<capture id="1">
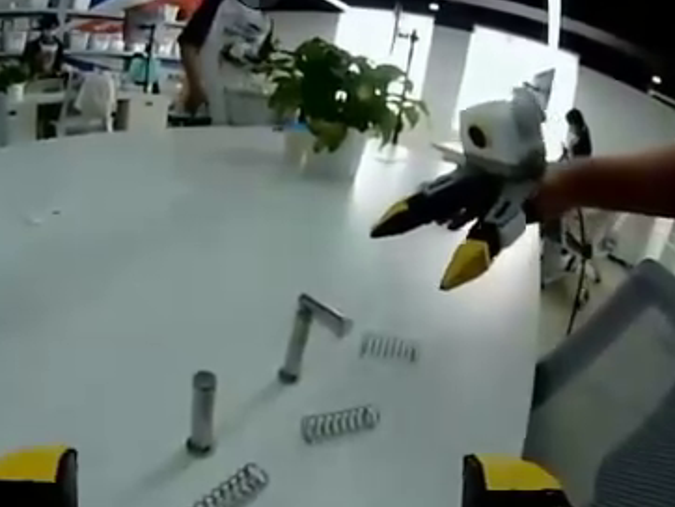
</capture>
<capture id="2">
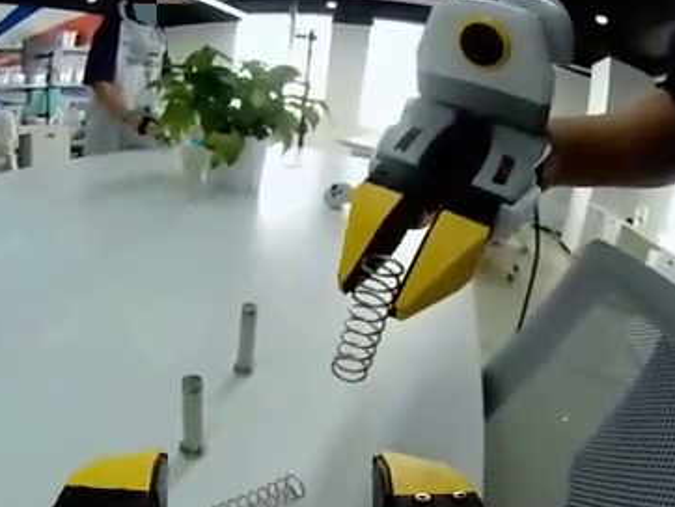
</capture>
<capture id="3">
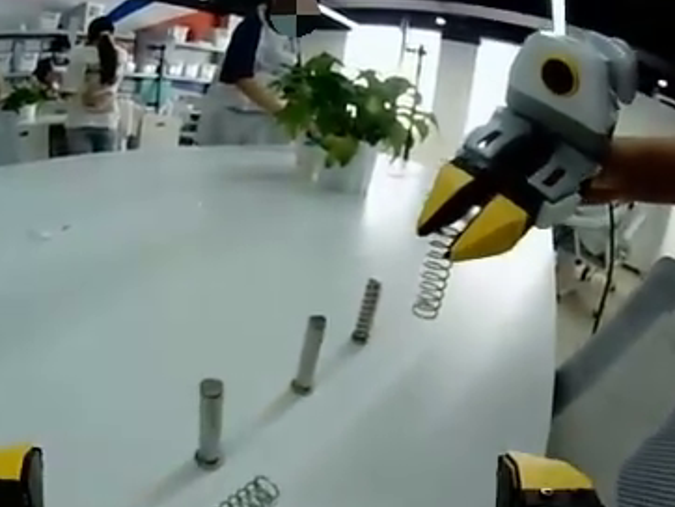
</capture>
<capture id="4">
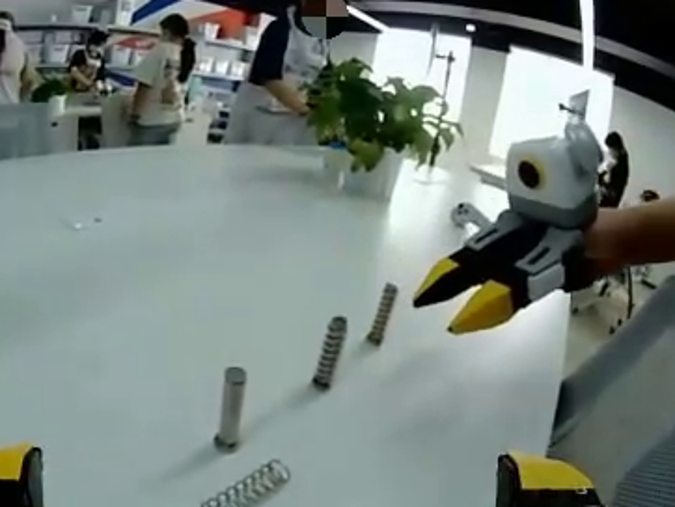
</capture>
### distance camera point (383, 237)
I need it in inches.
26.3 inches

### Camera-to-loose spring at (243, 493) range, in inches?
7.1 inches

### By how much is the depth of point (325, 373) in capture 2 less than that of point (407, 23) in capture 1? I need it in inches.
175.7 inches

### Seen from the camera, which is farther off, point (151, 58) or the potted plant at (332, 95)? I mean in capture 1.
Point (151, 58)

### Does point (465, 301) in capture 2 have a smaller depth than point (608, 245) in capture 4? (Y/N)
N

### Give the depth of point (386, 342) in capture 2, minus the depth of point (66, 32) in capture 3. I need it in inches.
-109.0 inches

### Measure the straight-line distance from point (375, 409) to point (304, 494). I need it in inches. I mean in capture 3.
3.6 inches

